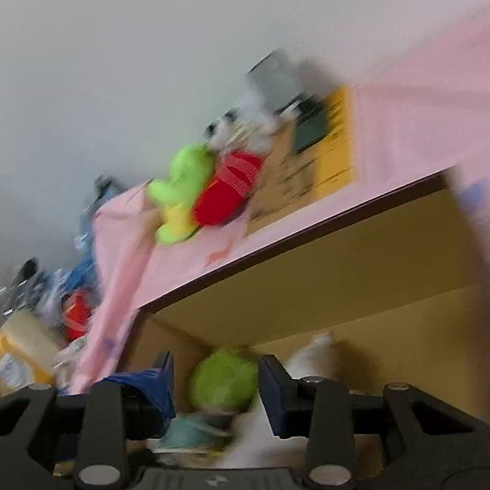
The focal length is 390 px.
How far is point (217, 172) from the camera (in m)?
0.633
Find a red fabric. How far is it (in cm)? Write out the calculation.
Position in the image: (236, 173)
Opposite edges: (206, 225), (248, 153)
Span in the image = √((248 − 206)² + (225 − 153)²) = 83 px
Actual span ≈ 13.6 cm
Depth = focal length × actual span ÷ span in the image = 390 × 13.6 ÷ 83 = 63.9 cm
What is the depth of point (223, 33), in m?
0.535
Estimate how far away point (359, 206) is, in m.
0.225
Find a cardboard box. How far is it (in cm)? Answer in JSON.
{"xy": [389, 275], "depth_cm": 26.2}
